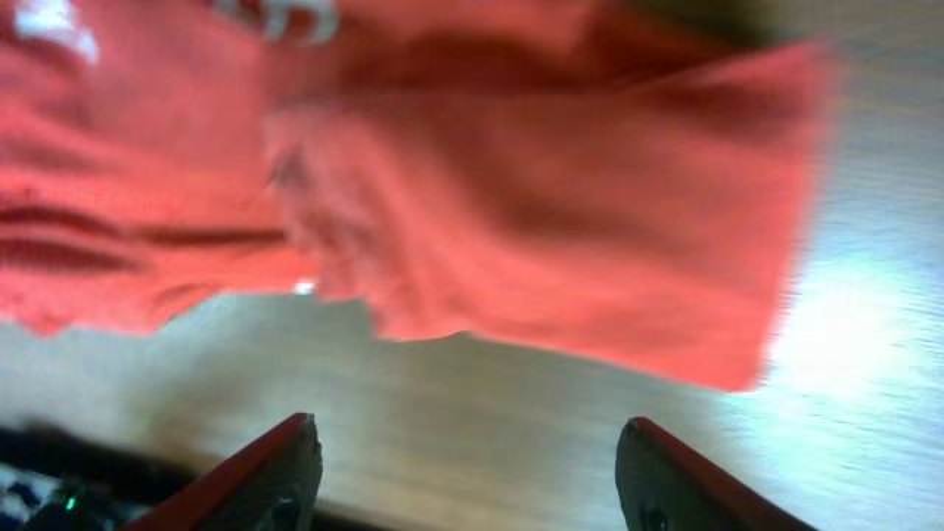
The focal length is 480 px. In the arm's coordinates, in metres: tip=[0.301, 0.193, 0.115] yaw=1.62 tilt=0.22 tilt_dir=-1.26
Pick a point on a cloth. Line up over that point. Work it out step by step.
Cloth: at (533, 168)
Where the gripper would land: (524, 236)
Error right in the image ~ 0.000 m
Error up in the image ~ 0.024 m
Image right, in the arm's axes = (cos(yaw), sin(yaw)) = (cos(1.62), sin(1.62)) = (-0.049, 0.999)
Image up, in the arm's axes = (-sin(yaw), cos(yaw)) = (-0.999, -0.049)
Move = error right * image right + error up * image up = 0.000 * (-0.049, 0.999) + 0.024 * (-0.999, -0.049) = (-0.024, -0.001) m
Goal = tip + move = (0.301, 0.193) + (-0.024, -0.001) = (0.277, 0.192) m
Distance to move = sqrt((-0.024)**2 + (-0.001)**2) = 0.024 m
Lined up before moving (within 0.02 m)? 0.024 >= 0.02, so no
